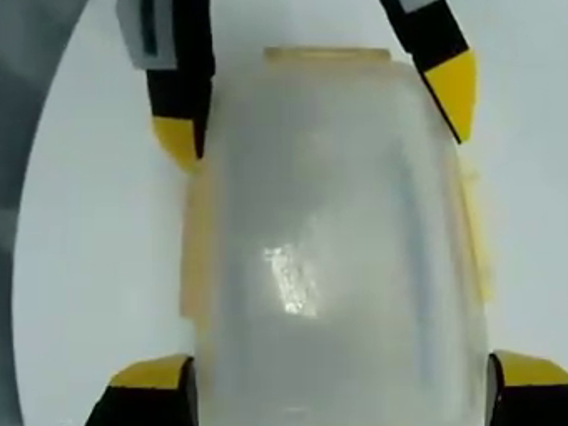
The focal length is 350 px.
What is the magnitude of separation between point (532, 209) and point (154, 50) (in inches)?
9.63

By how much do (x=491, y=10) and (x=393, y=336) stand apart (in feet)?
1.075

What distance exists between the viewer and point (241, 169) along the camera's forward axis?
0.192m

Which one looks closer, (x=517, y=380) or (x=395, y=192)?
(x=517, y=380)

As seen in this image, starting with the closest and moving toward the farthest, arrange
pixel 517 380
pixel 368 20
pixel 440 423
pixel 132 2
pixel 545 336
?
pixel 517 380 < pixel 132 2 < pixel 440 423 < pixel 545 336 < pixel 368 20

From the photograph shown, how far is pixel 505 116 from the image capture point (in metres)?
0.227

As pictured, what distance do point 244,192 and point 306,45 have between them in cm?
13.7

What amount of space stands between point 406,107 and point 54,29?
1.266 feet

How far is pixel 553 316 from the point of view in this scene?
17.6 cm

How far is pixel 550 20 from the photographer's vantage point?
0.886 ft

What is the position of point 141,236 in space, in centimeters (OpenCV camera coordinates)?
(-8.9, 1.5, 20.8)

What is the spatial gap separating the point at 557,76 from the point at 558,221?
0.515 feet

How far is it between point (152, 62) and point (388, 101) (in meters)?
0.135

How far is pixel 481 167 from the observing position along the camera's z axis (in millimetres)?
213

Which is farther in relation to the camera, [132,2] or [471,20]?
[471,20]

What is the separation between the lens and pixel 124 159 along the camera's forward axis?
226mm

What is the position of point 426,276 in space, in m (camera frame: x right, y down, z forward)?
(0.074, 0.034, 0.172)

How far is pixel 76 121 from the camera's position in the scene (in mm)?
241

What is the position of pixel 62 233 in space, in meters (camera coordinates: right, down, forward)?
(-0.155, 0.016, 0.211)

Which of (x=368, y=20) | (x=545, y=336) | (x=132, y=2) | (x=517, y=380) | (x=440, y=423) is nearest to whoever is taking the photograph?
(x=517, y=380)

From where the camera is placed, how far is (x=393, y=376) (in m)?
0.159

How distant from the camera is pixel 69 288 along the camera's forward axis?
199mm

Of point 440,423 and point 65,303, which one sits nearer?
point 440,423
